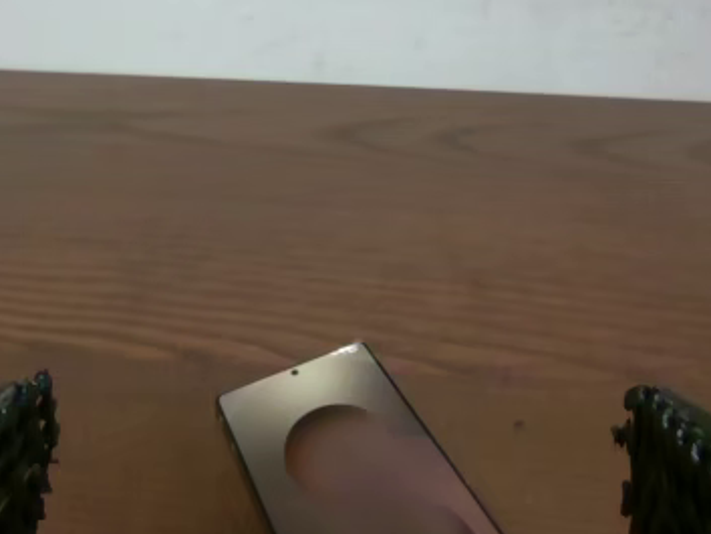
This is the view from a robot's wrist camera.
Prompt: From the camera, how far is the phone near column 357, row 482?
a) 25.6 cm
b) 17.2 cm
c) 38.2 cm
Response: a)

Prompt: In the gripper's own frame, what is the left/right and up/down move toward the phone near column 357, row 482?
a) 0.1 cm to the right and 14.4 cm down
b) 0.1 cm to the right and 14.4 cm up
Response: a)

